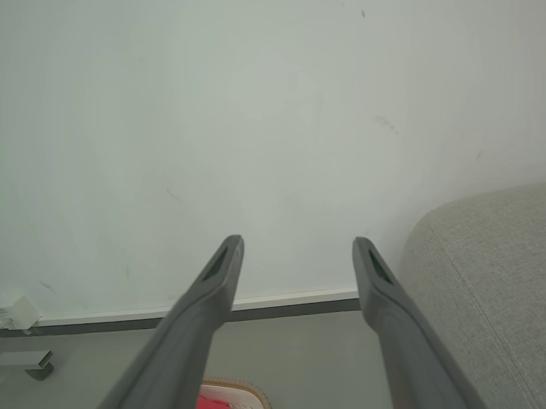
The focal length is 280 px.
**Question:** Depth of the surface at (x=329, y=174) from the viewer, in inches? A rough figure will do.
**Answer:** It's 21 inches away.

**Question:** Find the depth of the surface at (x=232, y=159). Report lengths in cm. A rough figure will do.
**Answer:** I'd say 54 centimeters.

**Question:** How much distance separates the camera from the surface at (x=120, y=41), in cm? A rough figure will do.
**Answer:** Approximately 48 centimeters.

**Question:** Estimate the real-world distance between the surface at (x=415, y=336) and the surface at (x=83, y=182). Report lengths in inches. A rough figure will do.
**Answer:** The distance is about 28 inches.

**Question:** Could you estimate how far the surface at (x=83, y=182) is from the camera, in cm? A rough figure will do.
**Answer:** Depth: 61 centimeters.

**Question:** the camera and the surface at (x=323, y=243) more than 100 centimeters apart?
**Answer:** no

